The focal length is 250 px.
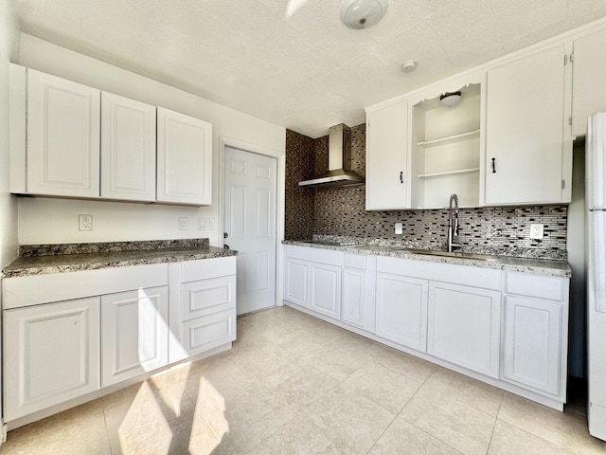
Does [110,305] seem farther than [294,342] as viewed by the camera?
No

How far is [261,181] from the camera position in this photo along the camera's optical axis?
3219 mm

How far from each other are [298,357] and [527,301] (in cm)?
169

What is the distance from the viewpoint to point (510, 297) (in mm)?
1641

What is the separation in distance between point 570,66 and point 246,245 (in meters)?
3.16

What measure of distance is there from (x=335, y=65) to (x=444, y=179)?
1521 mm

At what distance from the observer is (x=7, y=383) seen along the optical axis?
50.4 inches

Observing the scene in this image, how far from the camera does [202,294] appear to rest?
6.56 ft

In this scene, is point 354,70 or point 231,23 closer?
point 231,23

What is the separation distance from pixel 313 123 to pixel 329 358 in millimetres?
2742

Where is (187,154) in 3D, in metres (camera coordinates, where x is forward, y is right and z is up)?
(2.16, -1.02, 0.64)

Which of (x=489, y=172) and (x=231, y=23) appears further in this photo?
(x=489, y=172)

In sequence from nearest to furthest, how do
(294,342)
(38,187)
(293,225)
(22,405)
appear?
(22,405)
(38,187)
(294,342)
(293,225)

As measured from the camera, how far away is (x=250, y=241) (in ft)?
10.2

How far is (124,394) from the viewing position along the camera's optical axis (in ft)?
5.34

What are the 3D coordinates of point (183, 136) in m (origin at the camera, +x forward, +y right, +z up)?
(2.13, -1.04, 0.79)

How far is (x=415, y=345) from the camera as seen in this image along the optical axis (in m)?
2.08

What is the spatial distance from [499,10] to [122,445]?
3208 millimetres

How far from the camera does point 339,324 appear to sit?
2723 mm

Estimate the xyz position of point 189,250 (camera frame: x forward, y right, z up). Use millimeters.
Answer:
(2227, -1023, -210)

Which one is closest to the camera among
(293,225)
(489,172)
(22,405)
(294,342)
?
(22,405)

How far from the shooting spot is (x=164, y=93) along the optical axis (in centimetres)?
232

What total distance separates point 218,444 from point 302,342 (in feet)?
3.88
